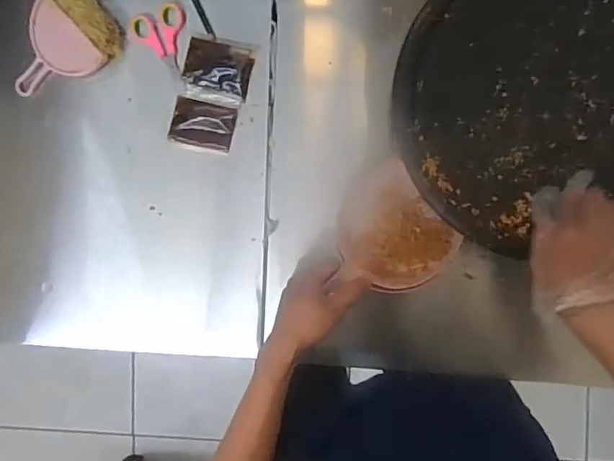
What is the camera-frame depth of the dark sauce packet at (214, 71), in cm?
68.0
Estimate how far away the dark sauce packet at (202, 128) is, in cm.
68.8
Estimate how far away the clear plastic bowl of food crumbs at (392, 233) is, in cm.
64.2
